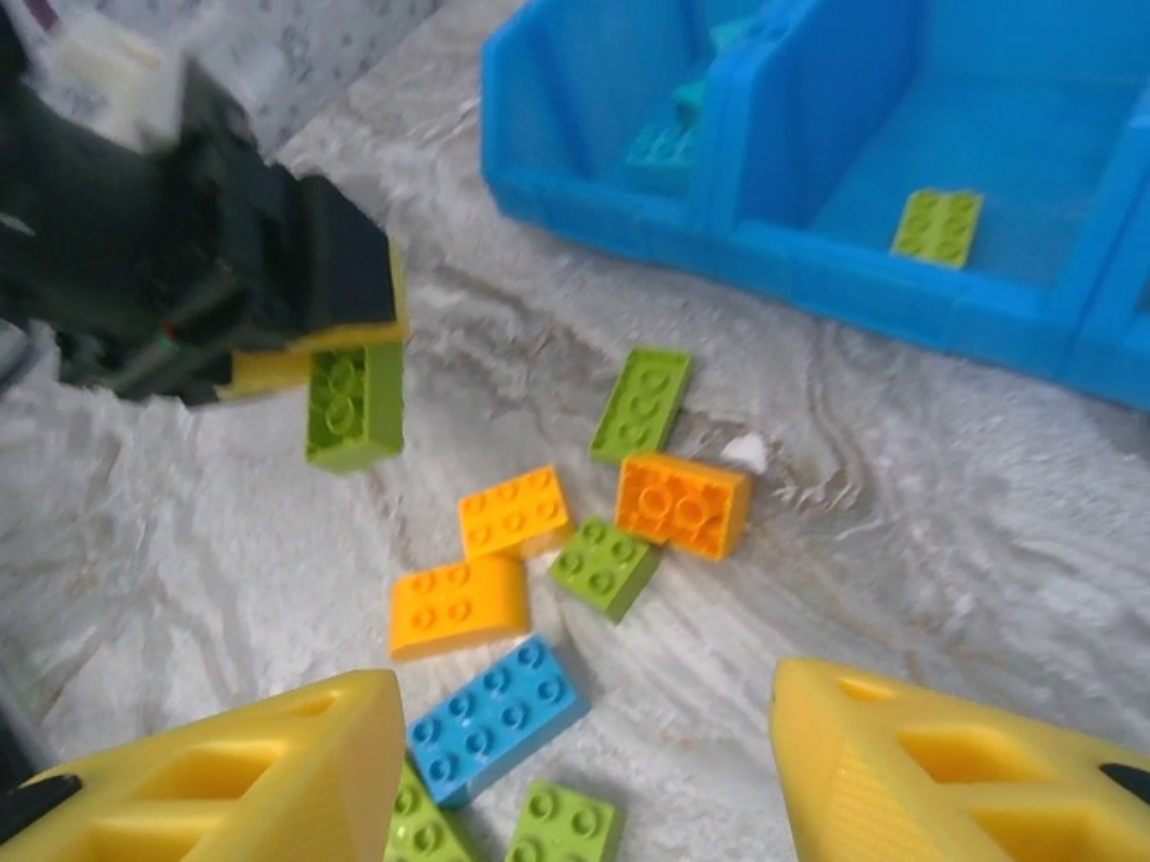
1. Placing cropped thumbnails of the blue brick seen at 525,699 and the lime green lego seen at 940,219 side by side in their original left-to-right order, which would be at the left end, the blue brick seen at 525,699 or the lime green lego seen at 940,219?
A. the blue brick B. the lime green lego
A.
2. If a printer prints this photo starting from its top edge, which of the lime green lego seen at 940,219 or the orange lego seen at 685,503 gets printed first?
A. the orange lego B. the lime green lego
B.
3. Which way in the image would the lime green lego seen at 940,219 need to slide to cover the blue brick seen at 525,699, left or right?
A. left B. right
A.
